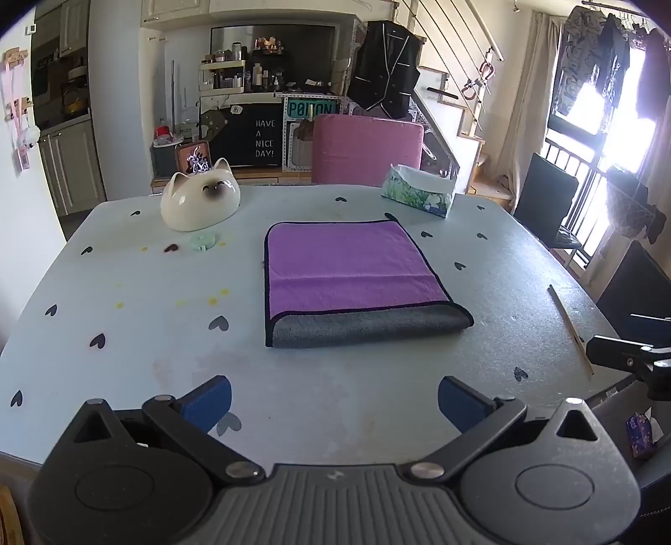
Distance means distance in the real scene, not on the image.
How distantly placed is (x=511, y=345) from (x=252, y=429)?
0.39 metres

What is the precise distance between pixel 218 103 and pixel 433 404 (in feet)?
7.29

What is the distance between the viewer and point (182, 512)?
1.76 inches

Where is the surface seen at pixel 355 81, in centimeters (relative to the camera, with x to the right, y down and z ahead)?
(13.5, -144.9, 164.5)

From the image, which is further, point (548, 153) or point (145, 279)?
point (548, 153)

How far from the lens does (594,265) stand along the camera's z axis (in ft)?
5.98

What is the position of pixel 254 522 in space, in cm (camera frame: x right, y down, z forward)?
(-1.5, 4.0, 4.6)

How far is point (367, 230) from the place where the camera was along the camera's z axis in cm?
61.4

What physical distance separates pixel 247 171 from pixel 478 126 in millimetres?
1867

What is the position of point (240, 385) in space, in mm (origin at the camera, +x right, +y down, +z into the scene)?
(-108, 92, 342)

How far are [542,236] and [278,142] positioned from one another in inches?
72.47

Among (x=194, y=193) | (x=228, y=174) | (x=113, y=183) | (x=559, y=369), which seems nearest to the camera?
(x=559, y=369)

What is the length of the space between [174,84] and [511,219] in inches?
98.20

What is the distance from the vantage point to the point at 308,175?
2104 mm

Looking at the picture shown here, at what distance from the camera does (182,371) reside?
1.128 ft

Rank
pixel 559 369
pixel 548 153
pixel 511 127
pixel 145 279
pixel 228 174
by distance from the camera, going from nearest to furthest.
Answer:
pixel 559 369, pixel 145 279, pixel 228 174, pixel 548 153, pixel 511 127

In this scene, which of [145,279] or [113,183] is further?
[113,183]

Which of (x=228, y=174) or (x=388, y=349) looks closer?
(x=388, y=349)

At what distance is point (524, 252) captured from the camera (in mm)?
650

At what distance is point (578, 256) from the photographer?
2016mm

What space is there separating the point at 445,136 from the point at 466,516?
2.54 meters

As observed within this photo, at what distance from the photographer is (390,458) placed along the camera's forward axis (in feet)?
0.97

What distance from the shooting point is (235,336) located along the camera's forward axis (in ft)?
1.29
